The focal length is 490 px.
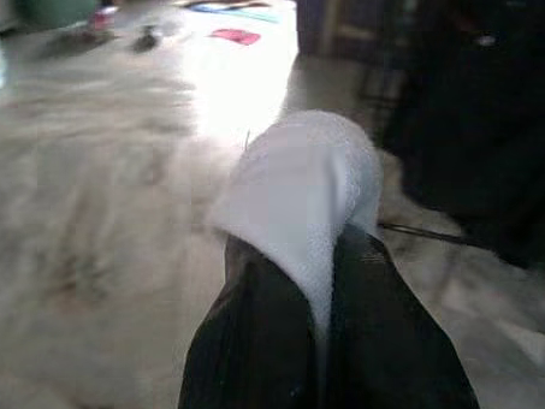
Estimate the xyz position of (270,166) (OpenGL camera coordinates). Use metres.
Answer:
(0.000, 0.007, -0.087)

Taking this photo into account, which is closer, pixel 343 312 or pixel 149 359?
pixel 343 312

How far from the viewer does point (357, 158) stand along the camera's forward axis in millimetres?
90

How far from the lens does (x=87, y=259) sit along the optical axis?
1.151 m

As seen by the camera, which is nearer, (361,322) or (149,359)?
(361,322)

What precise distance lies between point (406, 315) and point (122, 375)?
0.977 m

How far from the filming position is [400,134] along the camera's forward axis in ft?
2.852

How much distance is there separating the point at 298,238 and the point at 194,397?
0.085 feet

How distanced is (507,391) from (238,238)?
3.616 feet

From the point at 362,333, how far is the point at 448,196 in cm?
81.7

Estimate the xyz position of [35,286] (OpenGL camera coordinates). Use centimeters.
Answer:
(-51.9, -18.1, -107.1)

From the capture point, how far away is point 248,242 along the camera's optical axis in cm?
7.6

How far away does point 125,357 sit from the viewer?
0.965 m

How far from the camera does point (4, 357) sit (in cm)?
93.6

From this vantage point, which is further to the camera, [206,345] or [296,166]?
[296,166]

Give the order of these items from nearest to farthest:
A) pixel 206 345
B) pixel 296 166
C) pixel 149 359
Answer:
pixel 206 345
pixel 296 166
pixel 149 359

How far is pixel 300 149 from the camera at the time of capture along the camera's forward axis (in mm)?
89

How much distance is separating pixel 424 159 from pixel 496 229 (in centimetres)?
16.6

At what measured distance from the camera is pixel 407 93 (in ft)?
2.831

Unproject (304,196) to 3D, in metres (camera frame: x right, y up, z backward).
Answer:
(0.005, 0.001, -0.078)

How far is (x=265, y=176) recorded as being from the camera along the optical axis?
8.6cm

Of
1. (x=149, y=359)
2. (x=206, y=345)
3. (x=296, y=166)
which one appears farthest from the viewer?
(x=149, y=359)
